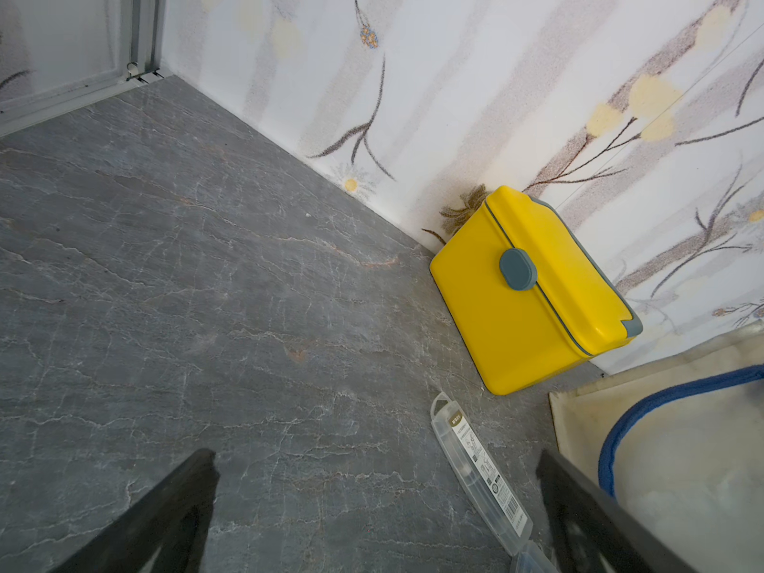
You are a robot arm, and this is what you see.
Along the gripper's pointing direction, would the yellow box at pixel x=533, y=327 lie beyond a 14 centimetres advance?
Yes.

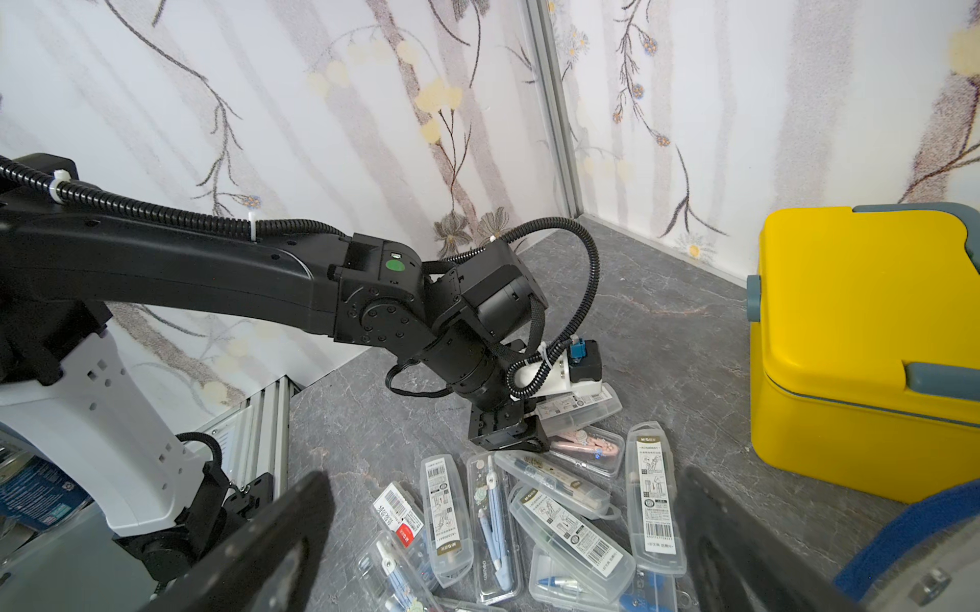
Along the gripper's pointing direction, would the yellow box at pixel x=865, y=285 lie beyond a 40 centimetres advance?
No.

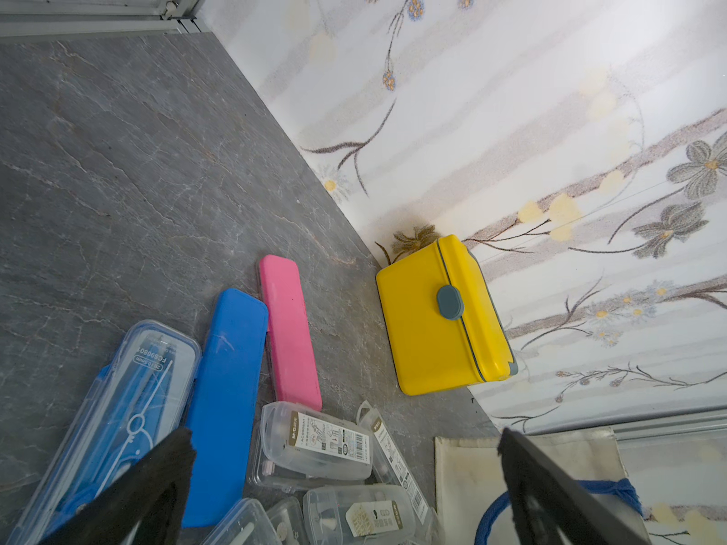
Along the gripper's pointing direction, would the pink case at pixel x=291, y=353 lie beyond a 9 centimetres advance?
Yes.

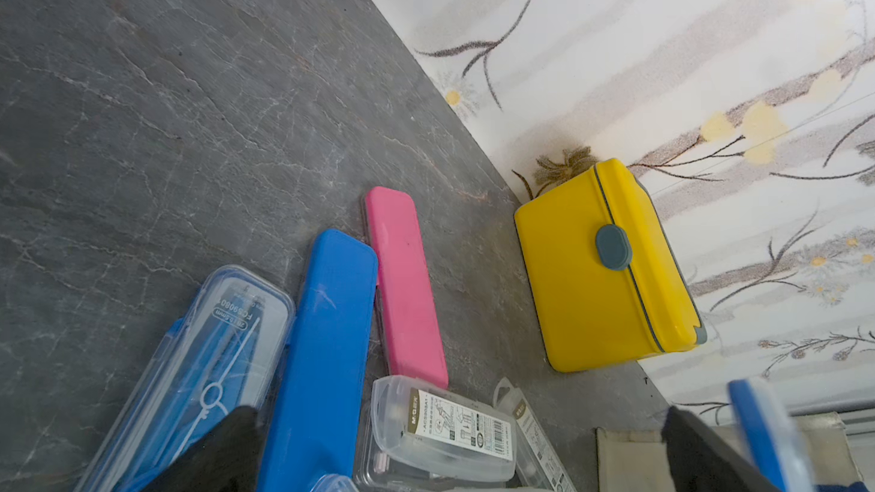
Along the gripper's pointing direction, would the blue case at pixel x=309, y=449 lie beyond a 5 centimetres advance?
Yes.

